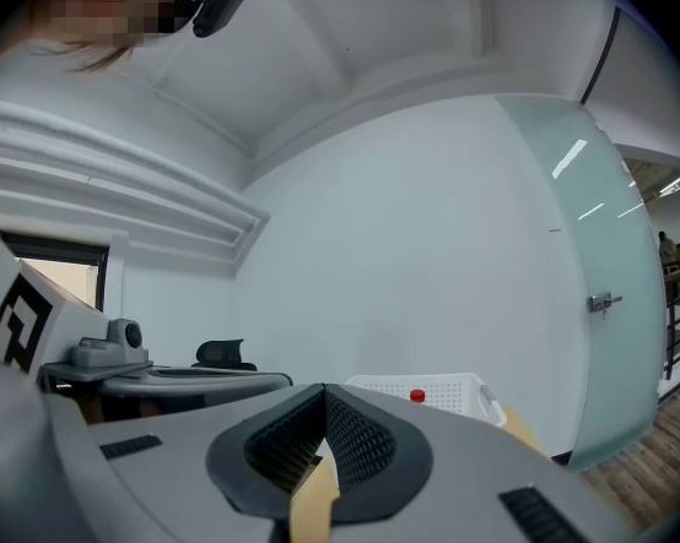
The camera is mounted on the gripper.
Pixel (409, 347) is how far from the camera?
[A] 399.1 cm
[B] 90.9 cm
[C] 190.5 cm
[D] 43.4 cm
B
Pixel (394, 124) is how far from the camera?
[A] 113.0 cm
[B] 79.1 cm
A
Pixel (462, 288) is how far from the camera?
[A] 195.9 cm
[B] 85.7 cm
[C] 56.7 cm
[D] 129.6 cm
B
